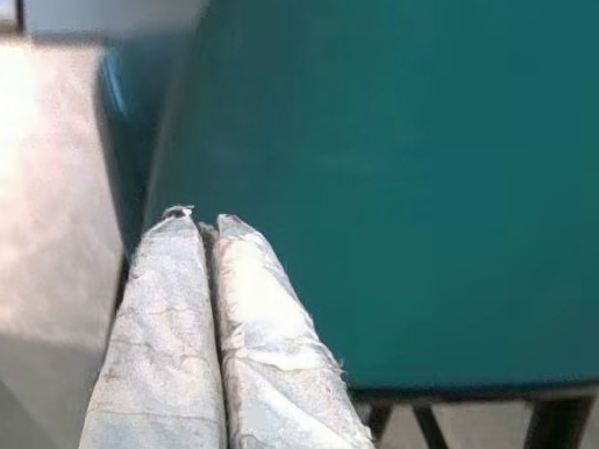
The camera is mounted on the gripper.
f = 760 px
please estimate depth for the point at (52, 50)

209.6 cm

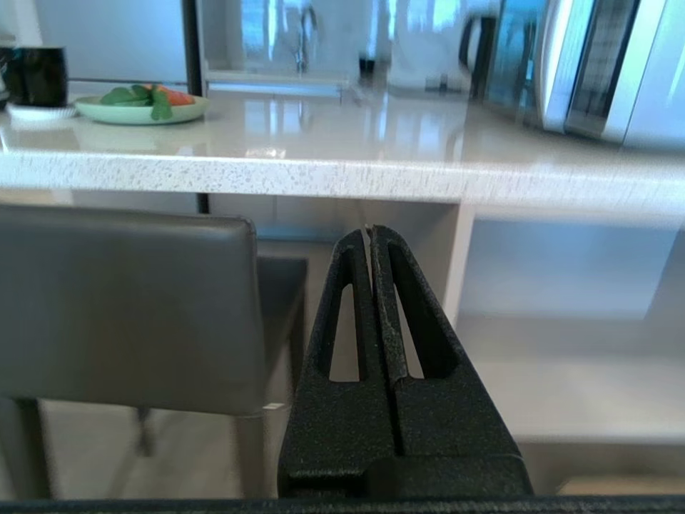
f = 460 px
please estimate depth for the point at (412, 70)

220.4 cm

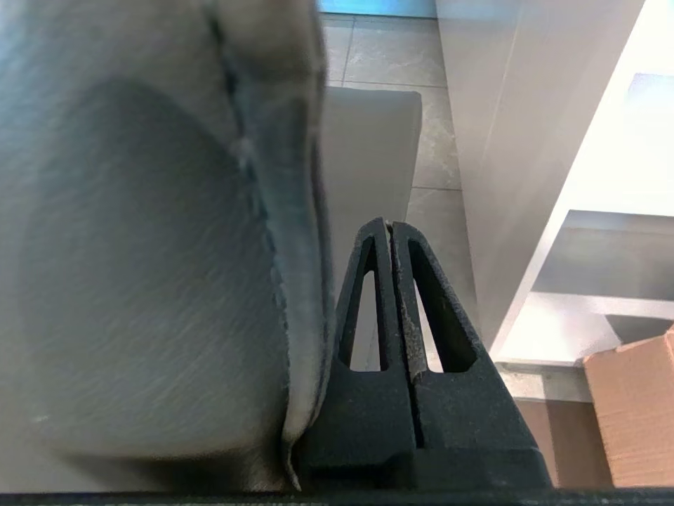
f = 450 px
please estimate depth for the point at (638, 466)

62.1 cm

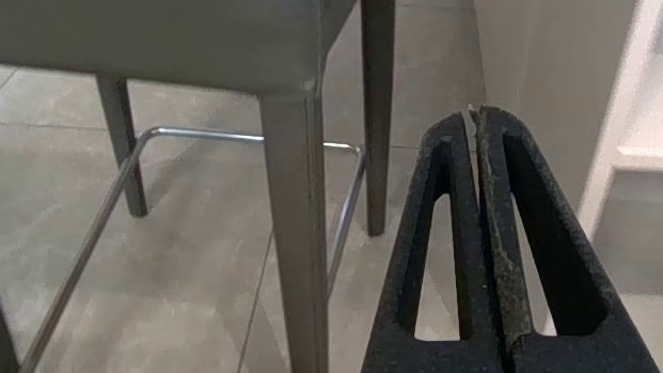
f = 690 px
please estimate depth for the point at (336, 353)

100.7 cm

